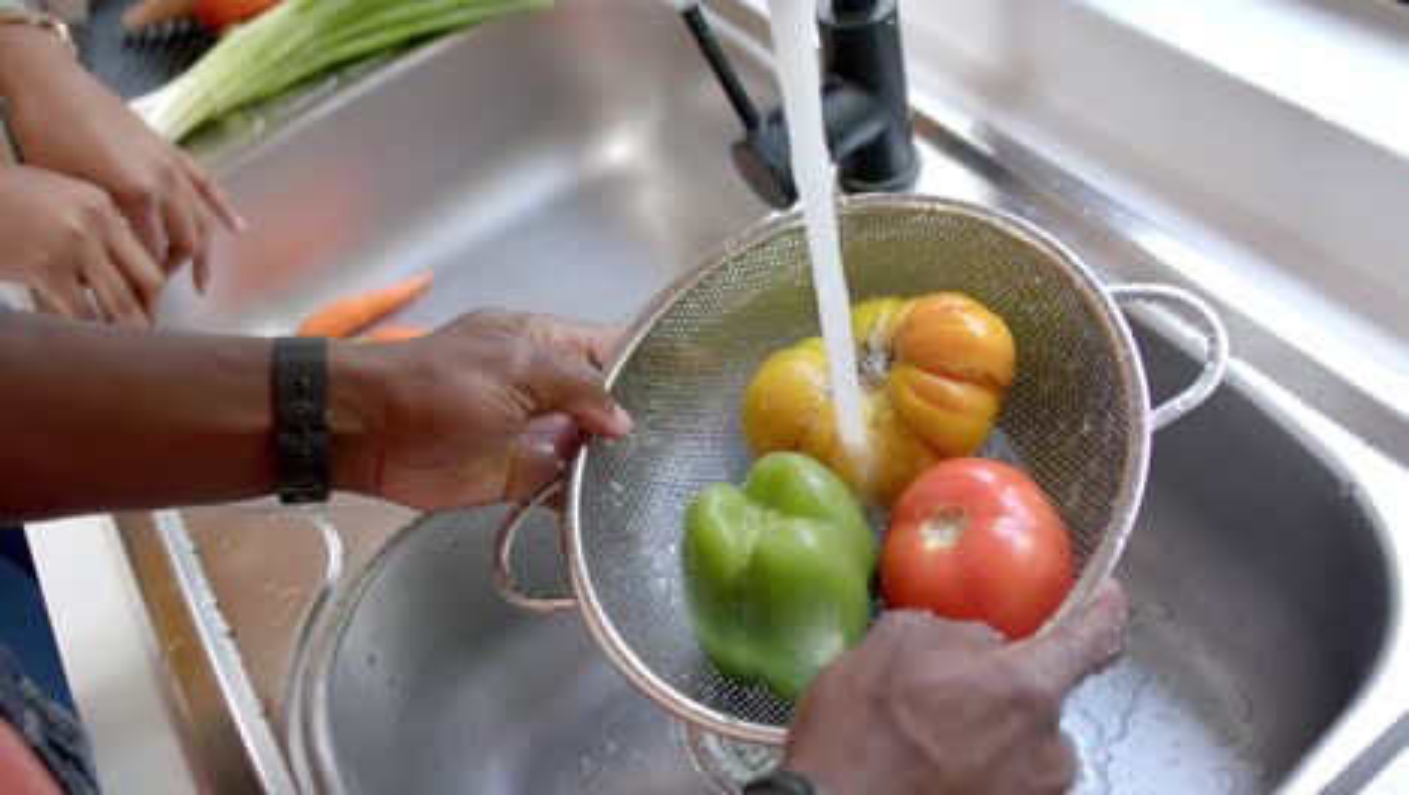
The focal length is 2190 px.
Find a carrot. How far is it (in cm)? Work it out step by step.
Position in the image: (362, 308)
Opposite edges: (299, 332), (429, 281)
Size in pixels = √((429 − 299)² + (332 − 281)²) = 140 px
Real size ≈ 7.5 cm
Depth = focal length × real size ÷ size in pixels = 2190 × 7.5 ÷ 140 = 117.3 cm
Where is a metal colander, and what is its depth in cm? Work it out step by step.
Position in the image: (775, 311)
Opposite edges: (498, 570), (1196, 299)
Size in pixels = √((1196 − 498)² + (570 − 299)²) = 749 px
Real size ≈ 31.3 cm
Depth = focal length × real size ÷ size in pixels = 2190 × 31.3 ÷ 749 = 91.5 cm
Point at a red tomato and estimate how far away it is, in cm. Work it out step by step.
Position in the image: (976, 546)
Opposite edges: (892, 522), (1073, 576)
Size in pixels = √((1073 − 892)² + (576 − 522)²) = 189 px
Real size ≈ 7.1 cm
Depth = focal length × real size ÷ size in pixels = 2190 × 7.1 ÷ 189 = 82.3 cm
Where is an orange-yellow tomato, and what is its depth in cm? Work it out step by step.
Position in the image: (898, 386)
Opposite edges: (748, 438), (1013, 350)
Size in pixels = √((1013 − 748)² + (438 − 350)²) = 279 px
Real size ≈ 11.4 cm
Depth = focal length × real size ÷ size in pixels = 2190 × 11.4 ÷ 279 = 89.5 cm
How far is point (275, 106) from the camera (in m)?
1.238
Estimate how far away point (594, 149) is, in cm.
127.1
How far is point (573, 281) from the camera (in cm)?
121.4
